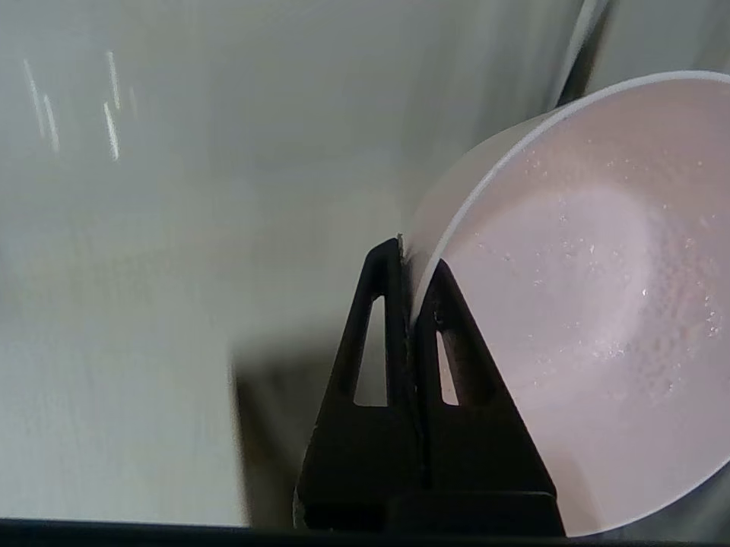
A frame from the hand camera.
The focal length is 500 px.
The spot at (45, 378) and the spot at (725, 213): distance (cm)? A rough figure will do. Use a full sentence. The direct distance between the spot at (45, 378) and the spot at (725, 213) works out to 43 cm.
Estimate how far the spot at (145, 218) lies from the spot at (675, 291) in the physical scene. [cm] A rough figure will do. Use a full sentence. Measured in 3D, the distance from the spot at (675, 291) to the spot at (145, 218) is 40 cm.
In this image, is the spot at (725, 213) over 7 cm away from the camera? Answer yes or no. yes
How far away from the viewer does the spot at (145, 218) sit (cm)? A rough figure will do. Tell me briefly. The scene depth at the spot at (145, 218) is 43 cm.
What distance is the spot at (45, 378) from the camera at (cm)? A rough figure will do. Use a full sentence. Along the camera's viewing axis, the spot at (45, 378) is 37 cm out.
